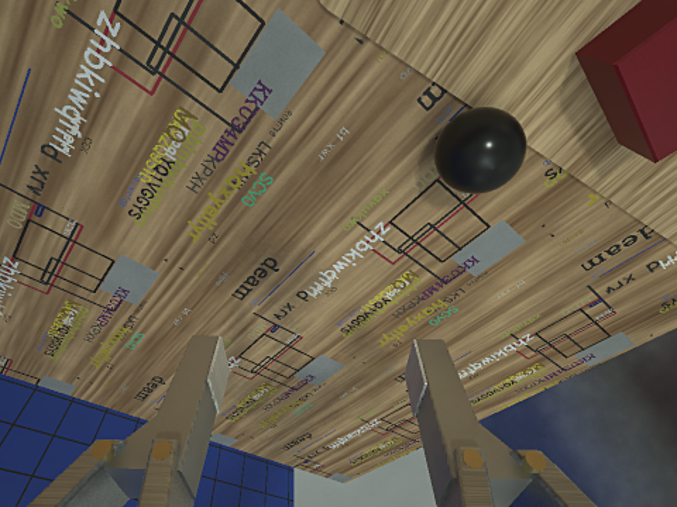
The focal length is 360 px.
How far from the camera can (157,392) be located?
28.5 cm

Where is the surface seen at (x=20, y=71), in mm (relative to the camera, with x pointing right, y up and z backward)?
(-131, 75, -138)

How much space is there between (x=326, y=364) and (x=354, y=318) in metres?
0.054

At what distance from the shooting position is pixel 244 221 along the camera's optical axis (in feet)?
0.632

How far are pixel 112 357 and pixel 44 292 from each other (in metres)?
0.069

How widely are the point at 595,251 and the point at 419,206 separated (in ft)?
0.376

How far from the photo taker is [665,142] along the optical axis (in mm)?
158

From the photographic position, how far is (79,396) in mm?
281

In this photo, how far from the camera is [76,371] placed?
0.854ft

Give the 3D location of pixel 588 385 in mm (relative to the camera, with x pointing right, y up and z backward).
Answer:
(371, -198, -578)

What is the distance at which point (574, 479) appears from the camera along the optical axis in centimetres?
53.2

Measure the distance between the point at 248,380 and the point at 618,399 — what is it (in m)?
0.539

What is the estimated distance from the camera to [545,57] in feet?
0.510

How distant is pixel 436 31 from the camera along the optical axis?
145 millimetres
